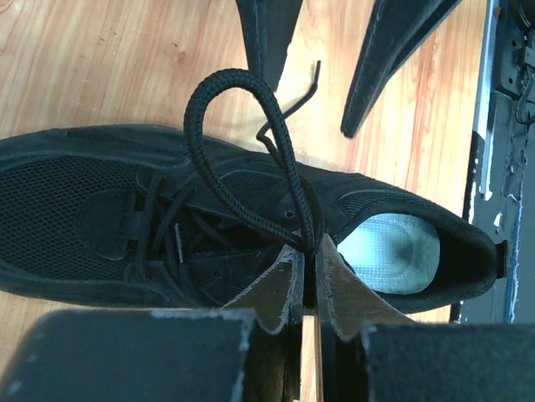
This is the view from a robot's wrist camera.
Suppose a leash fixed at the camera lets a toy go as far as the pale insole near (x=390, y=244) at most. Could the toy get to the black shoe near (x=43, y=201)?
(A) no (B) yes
B
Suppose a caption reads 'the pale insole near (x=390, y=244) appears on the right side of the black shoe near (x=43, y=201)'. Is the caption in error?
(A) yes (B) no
B
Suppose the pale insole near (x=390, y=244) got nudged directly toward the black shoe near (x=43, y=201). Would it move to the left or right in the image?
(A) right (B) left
B
